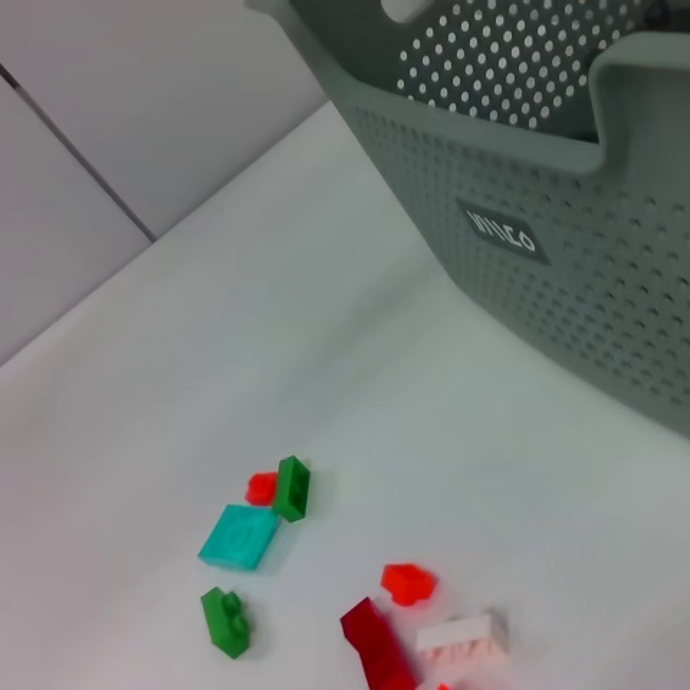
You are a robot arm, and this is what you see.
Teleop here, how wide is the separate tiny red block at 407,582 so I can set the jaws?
About 2.1cm

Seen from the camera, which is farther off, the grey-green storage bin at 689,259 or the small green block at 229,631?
The small green block

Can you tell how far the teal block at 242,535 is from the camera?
About 43.0cm

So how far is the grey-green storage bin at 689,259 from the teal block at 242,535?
About 27.7cm

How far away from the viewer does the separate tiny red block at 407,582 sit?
About 35.2cm

